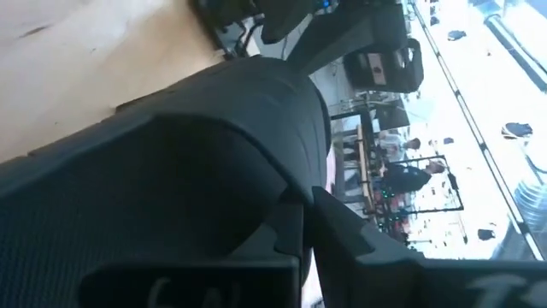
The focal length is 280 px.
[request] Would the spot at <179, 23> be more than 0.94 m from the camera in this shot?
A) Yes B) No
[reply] B
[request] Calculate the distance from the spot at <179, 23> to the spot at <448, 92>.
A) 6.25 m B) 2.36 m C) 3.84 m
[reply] C
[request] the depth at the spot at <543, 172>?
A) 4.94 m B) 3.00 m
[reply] B
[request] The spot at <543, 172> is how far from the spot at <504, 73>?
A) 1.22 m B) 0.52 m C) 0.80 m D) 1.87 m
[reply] A
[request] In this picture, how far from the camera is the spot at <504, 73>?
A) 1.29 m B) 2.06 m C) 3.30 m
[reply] C
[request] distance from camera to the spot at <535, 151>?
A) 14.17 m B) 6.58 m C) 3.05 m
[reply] C
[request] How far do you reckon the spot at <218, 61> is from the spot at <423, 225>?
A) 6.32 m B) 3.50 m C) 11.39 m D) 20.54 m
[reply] B
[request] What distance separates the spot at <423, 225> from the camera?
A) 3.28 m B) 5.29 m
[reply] A
